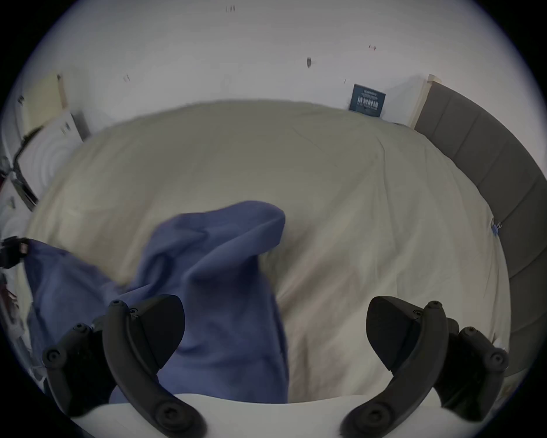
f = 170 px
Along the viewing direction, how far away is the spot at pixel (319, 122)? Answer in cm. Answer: Approximately 40.1 centimetres
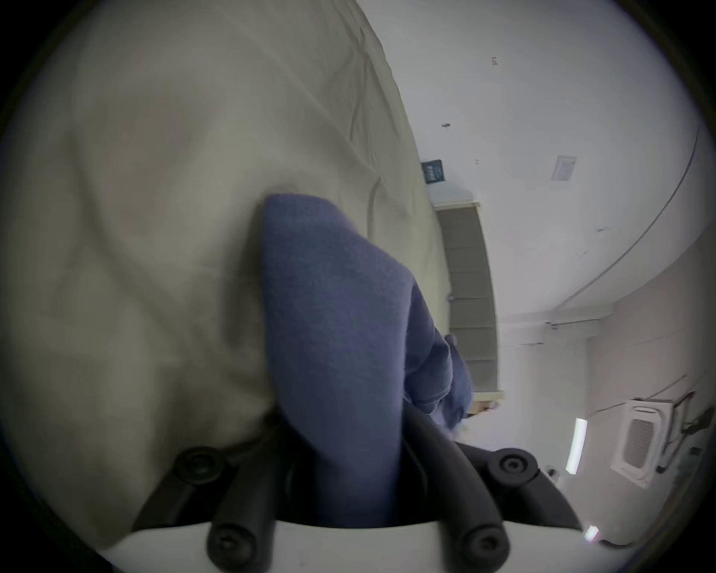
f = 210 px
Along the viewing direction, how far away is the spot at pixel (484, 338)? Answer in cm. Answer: Approximately 94.3 centimetres
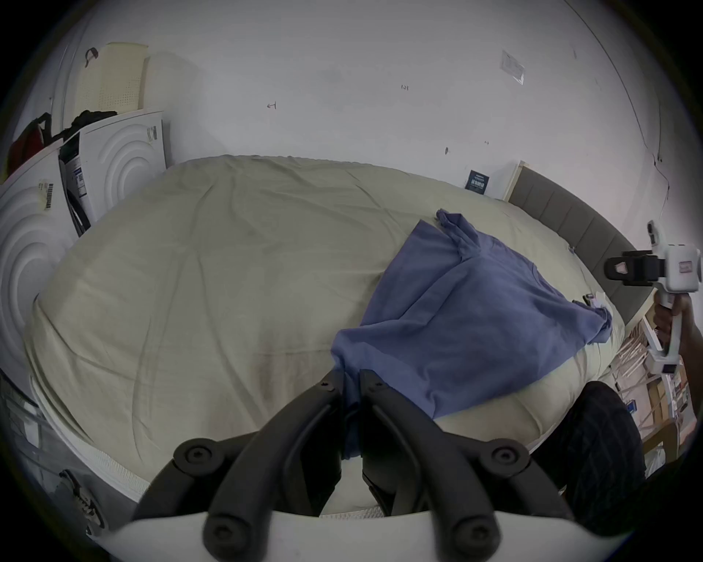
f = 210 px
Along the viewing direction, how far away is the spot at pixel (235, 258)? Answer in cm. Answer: Approximately 26.8 centimetres
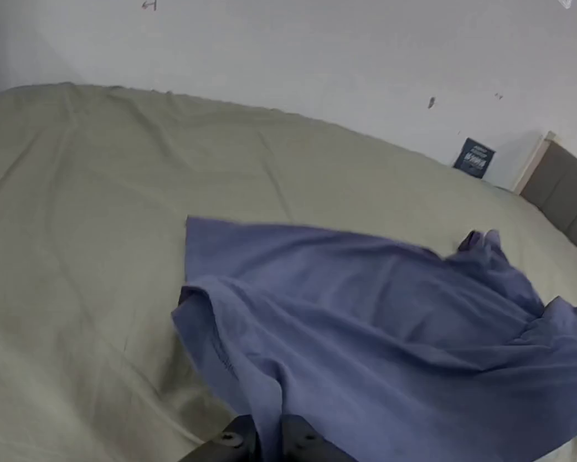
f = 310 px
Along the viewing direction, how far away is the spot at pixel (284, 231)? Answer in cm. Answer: Approximately 38.9 centimetres
